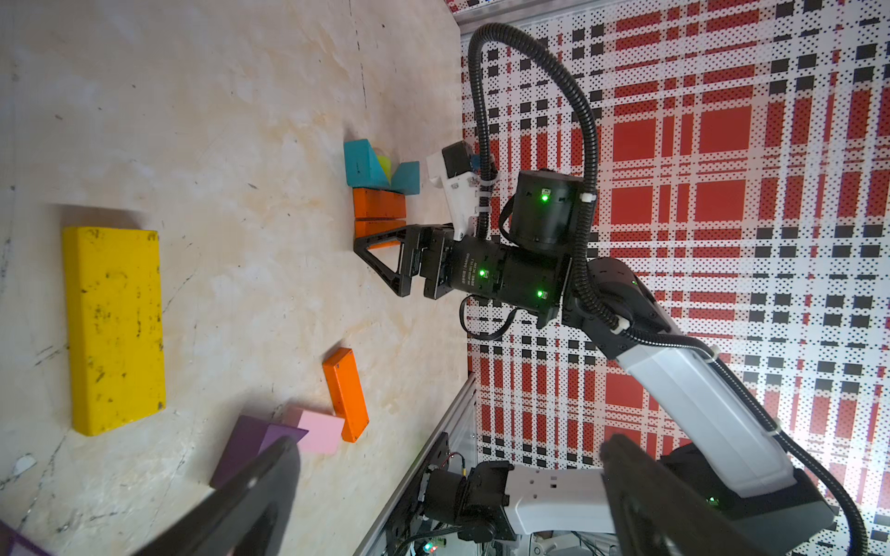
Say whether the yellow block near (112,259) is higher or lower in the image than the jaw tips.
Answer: Higher.
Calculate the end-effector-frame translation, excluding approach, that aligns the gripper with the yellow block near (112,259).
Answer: 15.6 cm to the left / 2.8 cm up.
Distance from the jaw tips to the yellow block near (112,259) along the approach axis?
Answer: Roughly 7.0 cm.
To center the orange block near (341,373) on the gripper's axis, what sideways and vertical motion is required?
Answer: 10.1 cm to the left / 12.2 cm down.
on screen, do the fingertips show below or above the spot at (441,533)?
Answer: Above.
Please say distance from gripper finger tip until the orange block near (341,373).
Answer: Roughly 22.6 cm.
